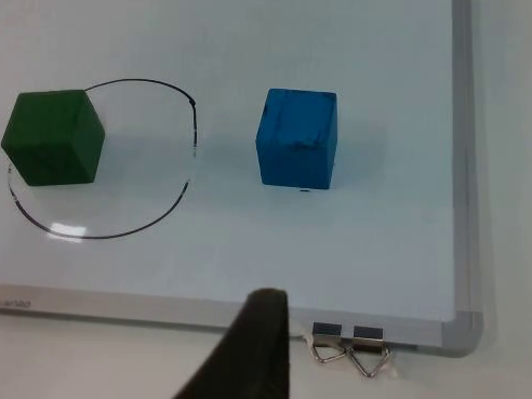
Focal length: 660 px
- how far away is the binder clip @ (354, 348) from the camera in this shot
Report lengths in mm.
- about 392 mm
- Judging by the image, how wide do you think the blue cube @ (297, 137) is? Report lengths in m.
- about 0.056 m
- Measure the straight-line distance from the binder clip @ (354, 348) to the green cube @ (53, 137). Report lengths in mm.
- about 241 mm
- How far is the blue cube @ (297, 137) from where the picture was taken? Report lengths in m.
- about 0.429 m
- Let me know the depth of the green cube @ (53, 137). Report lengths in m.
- about 0.444 m
